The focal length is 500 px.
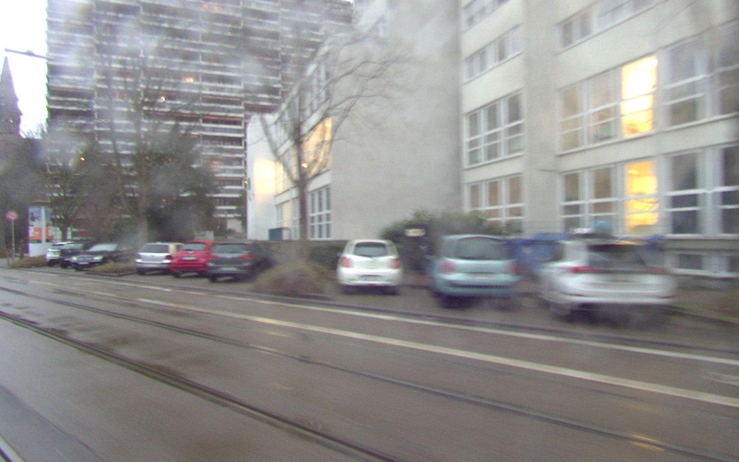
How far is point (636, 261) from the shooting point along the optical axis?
7.81 m

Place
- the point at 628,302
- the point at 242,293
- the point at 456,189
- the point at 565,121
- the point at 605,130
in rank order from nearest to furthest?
the point at 628,302 → the point at 242,293 → the point at 605,130 → the point at 565,121 → the point at 456,189

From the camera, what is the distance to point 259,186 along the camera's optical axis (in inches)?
1708

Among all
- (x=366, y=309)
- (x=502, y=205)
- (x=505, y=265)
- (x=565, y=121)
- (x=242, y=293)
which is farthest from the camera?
(x=502, y=205)

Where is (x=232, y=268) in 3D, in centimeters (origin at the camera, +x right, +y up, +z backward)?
(-471, -126, -1780)

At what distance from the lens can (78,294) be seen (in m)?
15.5

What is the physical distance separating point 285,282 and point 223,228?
47324 millimetres

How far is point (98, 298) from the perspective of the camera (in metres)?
14.1

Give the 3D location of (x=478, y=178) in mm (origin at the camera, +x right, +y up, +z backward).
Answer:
(5645, 2657, -25747)

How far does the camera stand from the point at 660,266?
775 cm

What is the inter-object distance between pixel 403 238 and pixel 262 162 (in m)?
26.5

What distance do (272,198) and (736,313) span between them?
3843 centimetres

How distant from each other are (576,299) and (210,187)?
1215 inches

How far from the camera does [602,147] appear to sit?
20.0m

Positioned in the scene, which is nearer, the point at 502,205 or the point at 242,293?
the point at 242,293

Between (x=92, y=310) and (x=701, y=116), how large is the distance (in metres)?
18.3

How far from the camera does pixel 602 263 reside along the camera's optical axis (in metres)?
8.05

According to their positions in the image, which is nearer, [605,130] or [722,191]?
[722,191]

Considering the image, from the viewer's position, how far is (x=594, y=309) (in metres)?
8.00

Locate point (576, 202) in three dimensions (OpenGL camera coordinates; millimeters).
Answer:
(9025, 1213, -21476)

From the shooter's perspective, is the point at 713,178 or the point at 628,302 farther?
the point at 713,178

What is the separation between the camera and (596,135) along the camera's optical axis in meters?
23.2

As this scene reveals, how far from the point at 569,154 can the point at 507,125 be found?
335 cm
